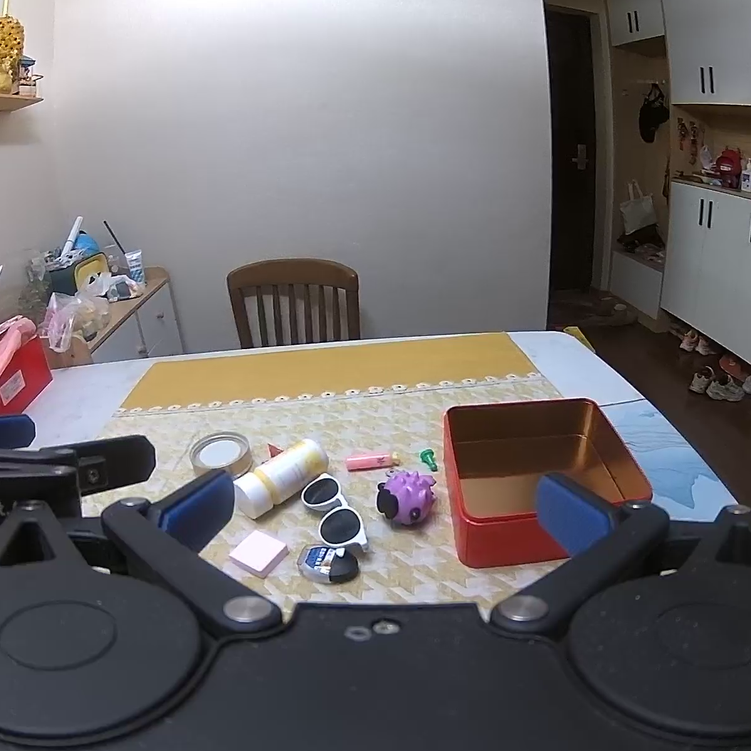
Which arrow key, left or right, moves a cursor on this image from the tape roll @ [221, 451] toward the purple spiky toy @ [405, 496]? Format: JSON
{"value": "right"}
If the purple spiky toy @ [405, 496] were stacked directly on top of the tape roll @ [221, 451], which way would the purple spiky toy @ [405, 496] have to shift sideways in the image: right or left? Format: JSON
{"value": "left"}
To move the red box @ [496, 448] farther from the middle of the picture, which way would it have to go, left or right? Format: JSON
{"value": "right"}
